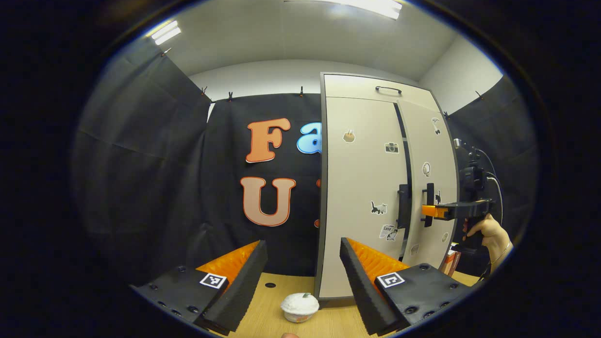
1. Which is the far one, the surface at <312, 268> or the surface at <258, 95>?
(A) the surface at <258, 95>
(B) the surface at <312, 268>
A
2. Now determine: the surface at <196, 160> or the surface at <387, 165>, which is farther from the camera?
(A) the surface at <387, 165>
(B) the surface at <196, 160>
B
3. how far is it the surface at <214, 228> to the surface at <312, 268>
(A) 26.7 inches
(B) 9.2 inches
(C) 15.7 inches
A
